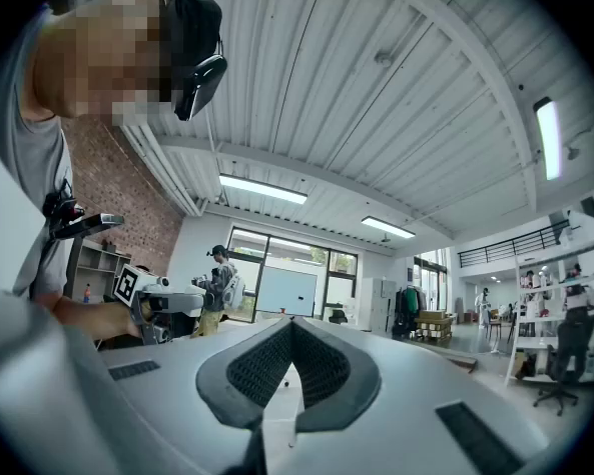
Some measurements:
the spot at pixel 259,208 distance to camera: 325.5 centimeters
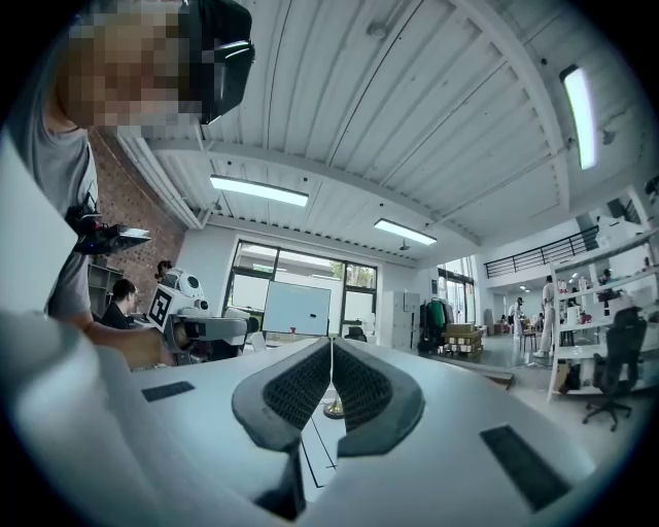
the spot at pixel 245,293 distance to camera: 310.8 centimeters
